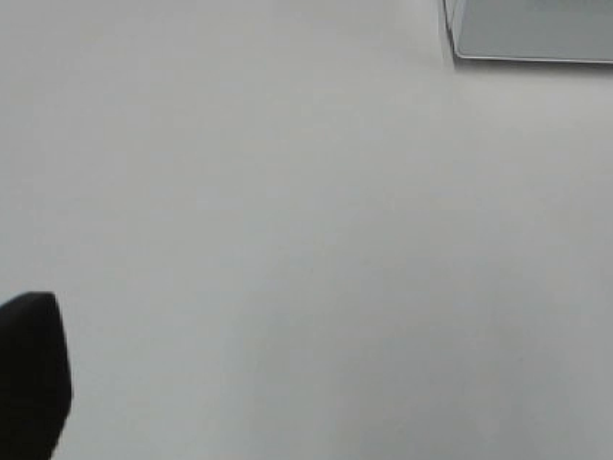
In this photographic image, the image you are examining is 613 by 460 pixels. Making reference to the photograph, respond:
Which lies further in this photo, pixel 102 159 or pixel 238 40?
pixel 238 40

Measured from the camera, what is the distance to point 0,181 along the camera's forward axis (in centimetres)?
46.6

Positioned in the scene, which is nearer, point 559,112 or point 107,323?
point 107,323

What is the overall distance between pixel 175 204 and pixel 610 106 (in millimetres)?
303

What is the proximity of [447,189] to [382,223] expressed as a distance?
0.164ft

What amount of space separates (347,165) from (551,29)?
17.5 cm

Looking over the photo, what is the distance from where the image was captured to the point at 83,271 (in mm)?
424

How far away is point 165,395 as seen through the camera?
0.380 m

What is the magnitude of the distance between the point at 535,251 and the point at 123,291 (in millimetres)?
238

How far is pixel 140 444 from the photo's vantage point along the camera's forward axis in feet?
1.201

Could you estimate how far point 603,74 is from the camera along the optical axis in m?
0.505

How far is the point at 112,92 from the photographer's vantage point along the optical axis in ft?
1.672

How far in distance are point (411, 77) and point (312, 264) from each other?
173mm

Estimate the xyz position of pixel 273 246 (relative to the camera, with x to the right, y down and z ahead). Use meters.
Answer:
(-0.020, 0.010, 0.430)

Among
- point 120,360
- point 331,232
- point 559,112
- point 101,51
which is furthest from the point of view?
point 101,51

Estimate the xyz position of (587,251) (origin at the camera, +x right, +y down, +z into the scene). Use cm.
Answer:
(16.6, 1.3, 42.0)

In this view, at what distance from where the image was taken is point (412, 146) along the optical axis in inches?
18.60

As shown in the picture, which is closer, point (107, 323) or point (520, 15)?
point (107, 323)

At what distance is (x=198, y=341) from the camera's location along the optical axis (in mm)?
396

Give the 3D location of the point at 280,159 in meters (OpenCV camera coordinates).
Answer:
(-0.017, -0.046, 0.469)

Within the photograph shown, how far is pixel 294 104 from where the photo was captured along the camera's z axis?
49.8cm

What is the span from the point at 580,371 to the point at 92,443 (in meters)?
0.246

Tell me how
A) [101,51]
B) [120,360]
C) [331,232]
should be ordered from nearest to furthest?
[120,360] < [331,232] < [101,51]
